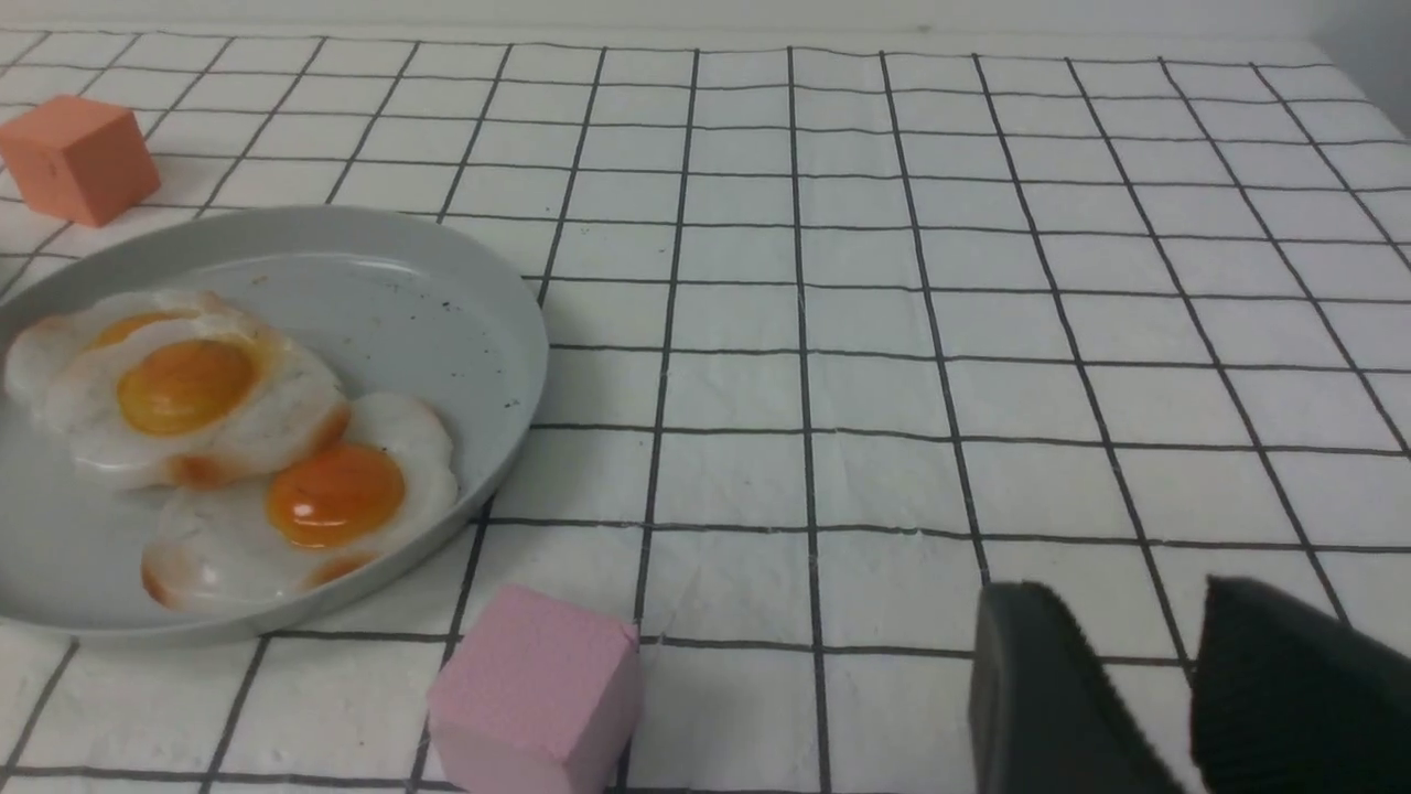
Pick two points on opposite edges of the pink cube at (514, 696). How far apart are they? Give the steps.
Physical size ≈ 4.6 cm
Opposite edges: (440, 672), (630, 733)
Size in pixels = sqrt((630 - 440)^2 + (733 - 672)^2) = 200 px
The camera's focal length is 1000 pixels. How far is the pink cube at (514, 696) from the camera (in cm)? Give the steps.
Distance from the camera = focal length * physical size / size in pixels = 1000 * 4.6 / 200 = 23.0 cm
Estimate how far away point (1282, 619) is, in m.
0.10
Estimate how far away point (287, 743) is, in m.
0.24
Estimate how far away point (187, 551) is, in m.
0.27
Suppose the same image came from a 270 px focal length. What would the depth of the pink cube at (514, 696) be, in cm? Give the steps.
Distance from the camera = focal length * physical size / size in pixels = 270 * 4.6 / 200 = 6.2 cm
